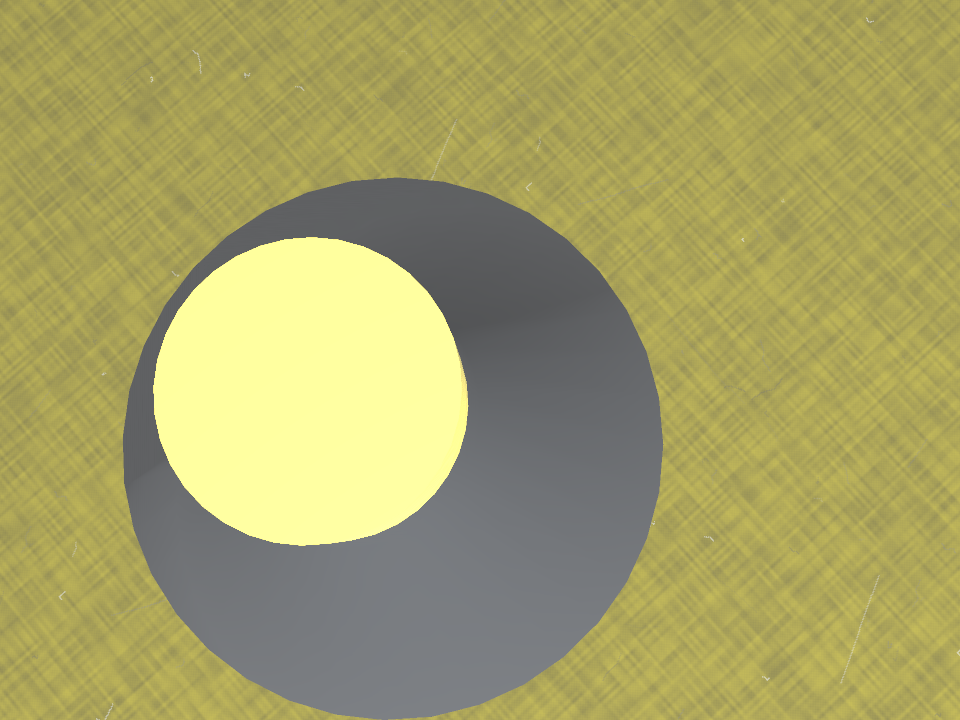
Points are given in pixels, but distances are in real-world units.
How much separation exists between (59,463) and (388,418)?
1.136ft

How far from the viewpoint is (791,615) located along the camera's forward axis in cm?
41.4

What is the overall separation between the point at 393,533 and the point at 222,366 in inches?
1.21

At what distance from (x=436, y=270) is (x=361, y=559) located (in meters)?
0.04

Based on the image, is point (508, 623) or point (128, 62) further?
point (128, 62)

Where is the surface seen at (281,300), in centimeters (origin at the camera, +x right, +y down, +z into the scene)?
(-1.9, -0.6, 11.6)

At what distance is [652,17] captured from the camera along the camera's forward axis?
444 millimetres

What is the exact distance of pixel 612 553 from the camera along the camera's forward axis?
0.18 metres

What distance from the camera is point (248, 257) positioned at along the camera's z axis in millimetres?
117

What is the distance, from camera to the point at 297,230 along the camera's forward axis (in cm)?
17.4

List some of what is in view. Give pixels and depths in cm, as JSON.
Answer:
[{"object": "bottle", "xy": [388, 433], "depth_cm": 11.4}]

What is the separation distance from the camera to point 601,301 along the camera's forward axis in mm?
187

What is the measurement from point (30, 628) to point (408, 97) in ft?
0.77

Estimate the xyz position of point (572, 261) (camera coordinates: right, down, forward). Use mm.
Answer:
(15, -16, 190)

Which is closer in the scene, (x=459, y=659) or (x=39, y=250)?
(x=459, y=659)

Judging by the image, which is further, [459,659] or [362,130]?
[362,130]

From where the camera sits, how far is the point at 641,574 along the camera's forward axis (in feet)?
1.37

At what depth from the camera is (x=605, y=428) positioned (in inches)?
6.76
